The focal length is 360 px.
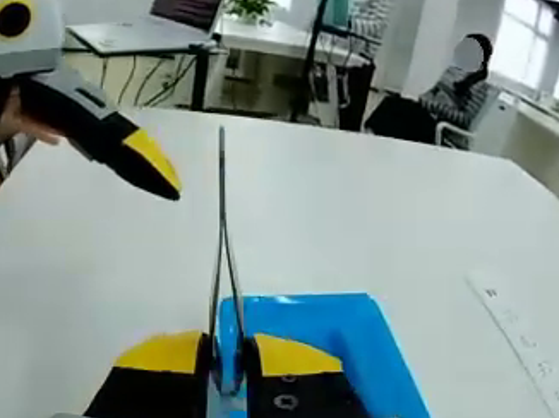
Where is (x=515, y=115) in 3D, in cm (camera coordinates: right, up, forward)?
(194.2, 68.2, 241.7)

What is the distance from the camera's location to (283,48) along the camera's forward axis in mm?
1978

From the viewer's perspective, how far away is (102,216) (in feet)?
1.169

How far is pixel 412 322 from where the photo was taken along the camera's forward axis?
332mm

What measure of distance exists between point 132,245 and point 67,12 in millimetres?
4567

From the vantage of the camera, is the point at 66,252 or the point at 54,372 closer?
the point at 54,372

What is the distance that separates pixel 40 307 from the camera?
23.9 centimetres

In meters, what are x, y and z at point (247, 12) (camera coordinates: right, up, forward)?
(-0.234, 1.657, 2.739)

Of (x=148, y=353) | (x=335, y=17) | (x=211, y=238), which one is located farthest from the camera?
(x=335, y=17)

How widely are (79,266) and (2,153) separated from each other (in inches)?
29.92

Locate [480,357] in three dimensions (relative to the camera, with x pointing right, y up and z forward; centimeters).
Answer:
(20.6, -15.3, 30.4)

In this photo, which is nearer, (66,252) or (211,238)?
(66,252)

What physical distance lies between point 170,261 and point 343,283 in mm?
173

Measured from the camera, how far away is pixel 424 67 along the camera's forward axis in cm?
385.7

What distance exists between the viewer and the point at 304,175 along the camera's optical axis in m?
0.548

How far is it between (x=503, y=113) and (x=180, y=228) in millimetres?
3033

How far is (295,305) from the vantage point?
0.850 feet

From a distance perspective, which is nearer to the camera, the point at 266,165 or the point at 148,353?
the point at 148,353

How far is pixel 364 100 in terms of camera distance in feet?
8.451

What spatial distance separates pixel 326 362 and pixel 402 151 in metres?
0.721

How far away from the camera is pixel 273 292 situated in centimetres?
33.2

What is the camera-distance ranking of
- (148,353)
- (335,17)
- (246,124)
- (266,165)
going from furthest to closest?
(335,17), (246,124), (266,165), (148,353)

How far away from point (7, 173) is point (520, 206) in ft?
4.086
